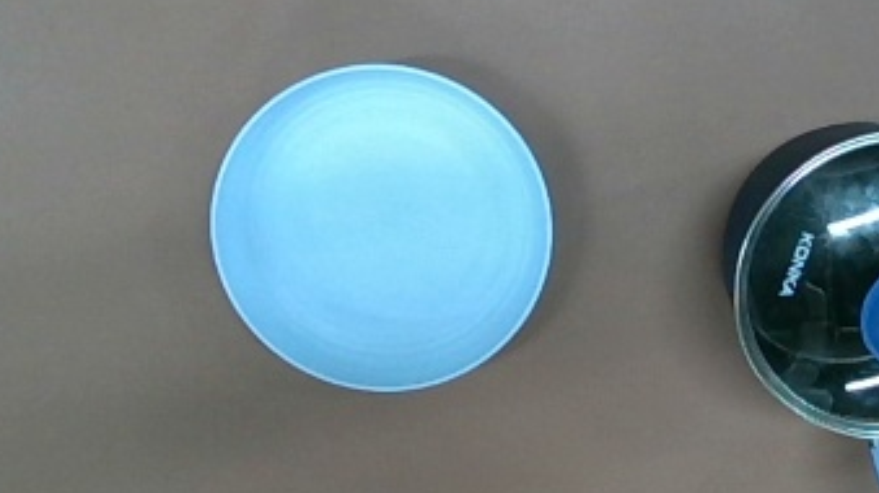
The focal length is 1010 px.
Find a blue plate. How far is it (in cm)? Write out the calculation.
Position in the image: (382, 206)
Opposite edges: (211, 228), (550, 228)
Size in pixels = 550 - 211 = 339 px
True size: about 20.1 cm
Distance from the camera = focal length * true size / size in pixels = 1010 * 20.1 / 339 = 59.9 cm
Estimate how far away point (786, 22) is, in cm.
58.9
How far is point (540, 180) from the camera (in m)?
0.595
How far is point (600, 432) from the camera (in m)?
0.635
